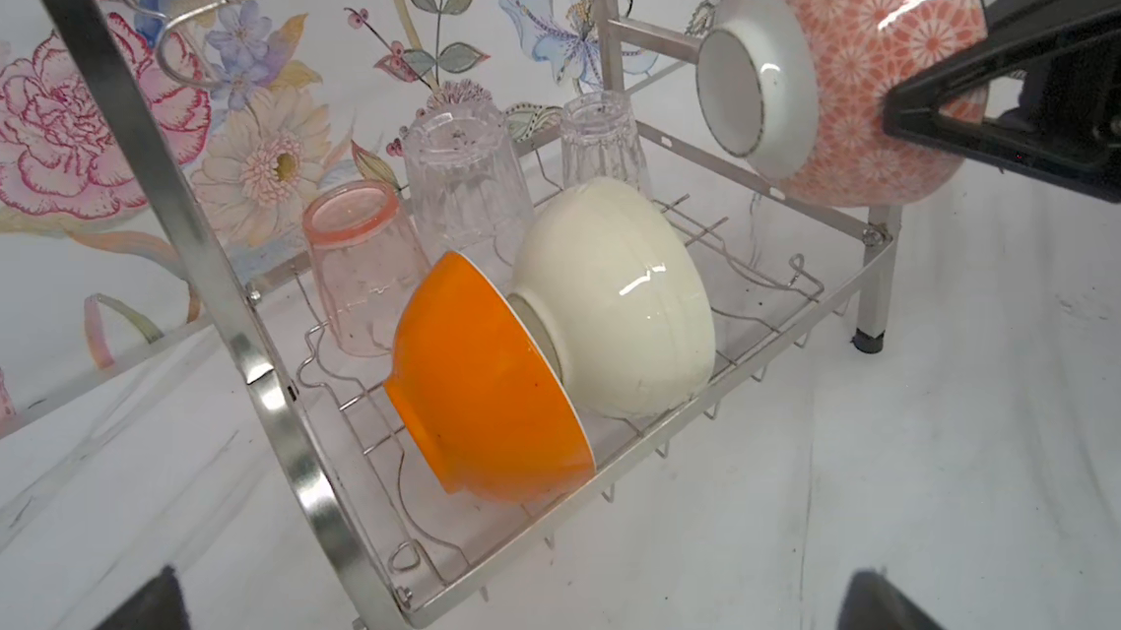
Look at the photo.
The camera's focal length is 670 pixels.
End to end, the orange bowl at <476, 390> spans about 97 millimeters.
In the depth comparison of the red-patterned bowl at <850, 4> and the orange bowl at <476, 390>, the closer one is the red-patterned bowl.
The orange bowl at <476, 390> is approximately 65 millimeters in width.
